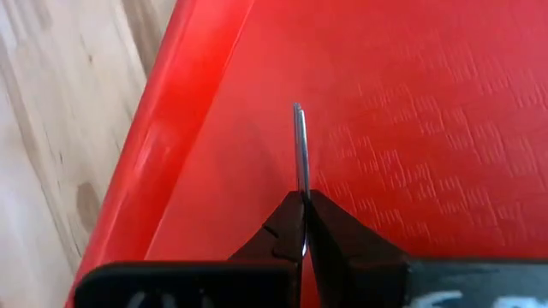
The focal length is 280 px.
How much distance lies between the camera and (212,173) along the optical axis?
0.445 ft

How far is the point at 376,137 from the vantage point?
11.4 cm

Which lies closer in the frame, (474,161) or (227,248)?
(474,161)

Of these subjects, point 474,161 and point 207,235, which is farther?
point 207,235

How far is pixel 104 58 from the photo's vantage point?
0.500ft

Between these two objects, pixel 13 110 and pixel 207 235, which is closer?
pixel 207 235

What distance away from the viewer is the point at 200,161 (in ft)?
0.45

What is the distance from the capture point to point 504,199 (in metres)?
0.10

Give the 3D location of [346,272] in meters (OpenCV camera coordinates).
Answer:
(0.015, 0.026, 0.060)

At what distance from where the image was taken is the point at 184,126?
0.13 m

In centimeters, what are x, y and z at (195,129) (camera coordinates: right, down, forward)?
(-4.1, -1.2, 13.5)

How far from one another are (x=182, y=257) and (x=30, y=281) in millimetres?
121

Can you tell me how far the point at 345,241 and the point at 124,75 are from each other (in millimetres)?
144

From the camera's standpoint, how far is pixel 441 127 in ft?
0.35

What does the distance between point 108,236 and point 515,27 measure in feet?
0.63

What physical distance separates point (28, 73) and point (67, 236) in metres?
0.10

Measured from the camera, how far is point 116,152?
15.5cm

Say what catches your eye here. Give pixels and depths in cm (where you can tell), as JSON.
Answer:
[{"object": "tray floor", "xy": [411, 128], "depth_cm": 11.0}, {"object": "fork", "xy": [299, 141], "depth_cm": 12.0}, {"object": "narrow silvery strip", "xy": [300, 171]}]
